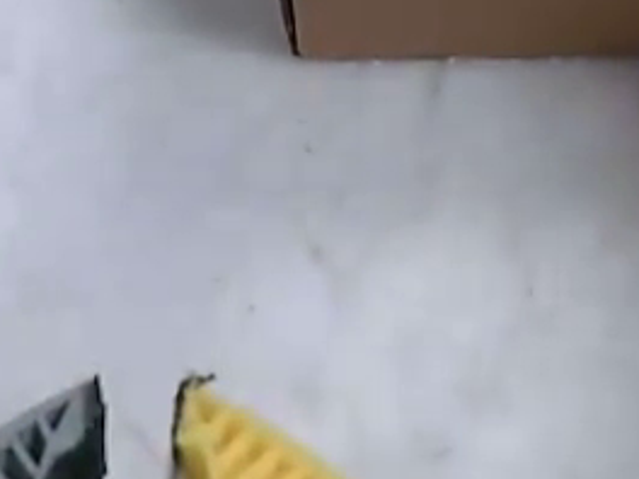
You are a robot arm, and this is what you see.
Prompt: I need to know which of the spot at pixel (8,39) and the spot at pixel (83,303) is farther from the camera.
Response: It would be the spot at pixel (8,39).

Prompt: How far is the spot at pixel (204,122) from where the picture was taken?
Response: Roughly 0.205 m.

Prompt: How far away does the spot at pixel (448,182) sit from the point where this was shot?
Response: Maybe 0.195 m.

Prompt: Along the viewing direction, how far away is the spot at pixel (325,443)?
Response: I'd estimate 0.172 m.

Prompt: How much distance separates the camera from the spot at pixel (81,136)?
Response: 0.205 m.

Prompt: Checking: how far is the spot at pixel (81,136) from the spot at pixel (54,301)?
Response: Just about 0.035 m.

